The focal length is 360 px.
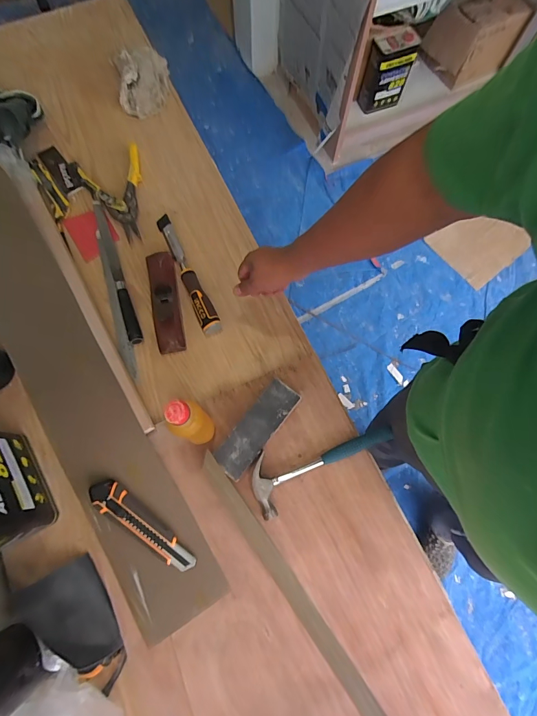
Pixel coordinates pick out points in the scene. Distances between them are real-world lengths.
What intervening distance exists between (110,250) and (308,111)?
123.3 cm

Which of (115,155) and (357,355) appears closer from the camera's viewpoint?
(115,155)

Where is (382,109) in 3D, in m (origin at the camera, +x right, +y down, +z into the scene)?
(0.460, -1.005, 1.469)

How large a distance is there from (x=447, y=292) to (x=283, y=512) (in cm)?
114.2

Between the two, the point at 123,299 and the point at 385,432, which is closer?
the point at 385,432

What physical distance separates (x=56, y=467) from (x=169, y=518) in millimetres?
214

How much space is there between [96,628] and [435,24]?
198.6 cm

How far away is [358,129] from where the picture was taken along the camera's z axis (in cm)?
146.7

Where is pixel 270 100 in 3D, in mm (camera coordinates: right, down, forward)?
(10, -1174, 1656)

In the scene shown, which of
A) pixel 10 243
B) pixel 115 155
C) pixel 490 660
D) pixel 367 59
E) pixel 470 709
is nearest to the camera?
pixel 470 709

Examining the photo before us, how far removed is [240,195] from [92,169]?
816 millimetres

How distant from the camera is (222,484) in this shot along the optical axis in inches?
22.85

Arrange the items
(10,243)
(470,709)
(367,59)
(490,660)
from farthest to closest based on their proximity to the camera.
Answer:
(367,59) > (490,660) > (10,243) > (470,709)

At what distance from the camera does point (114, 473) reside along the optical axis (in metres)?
0.580

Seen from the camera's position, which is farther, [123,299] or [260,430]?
[123,299]

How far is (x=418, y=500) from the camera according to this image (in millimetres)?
1133

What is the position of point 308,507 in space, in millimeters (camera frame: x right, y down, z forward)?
(64, 237, 578)

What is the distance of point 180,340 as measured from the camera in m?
0.662

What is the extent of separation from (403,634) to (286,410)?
1.204 ft

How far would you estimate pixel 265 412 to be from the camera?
611 millimetres

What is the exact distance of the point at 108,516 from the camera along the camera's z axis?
0.567 metres

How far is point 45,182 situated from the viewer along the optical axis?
756 mm

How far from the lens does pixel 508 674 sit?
1.029 m
